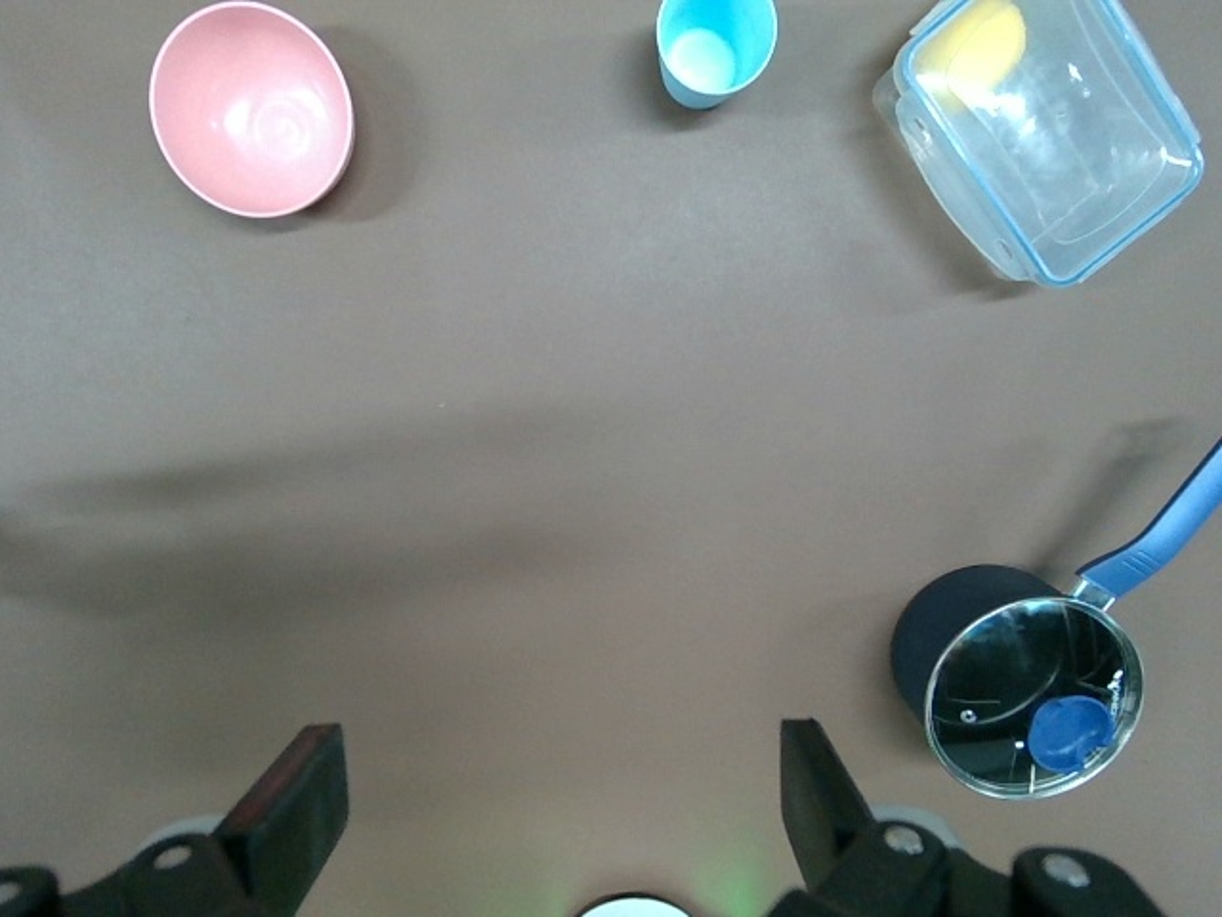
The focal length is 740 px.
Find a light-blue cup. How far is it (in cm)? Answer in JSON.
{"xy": [715, 42], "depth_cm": 53.7}
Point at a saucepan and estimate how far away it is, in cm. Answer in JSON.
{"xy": [1020, 677], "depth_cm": 61.2}
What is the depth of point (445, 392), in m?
0.59
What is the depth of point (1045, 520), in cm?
62.5
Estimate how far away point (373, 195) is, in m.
0.56
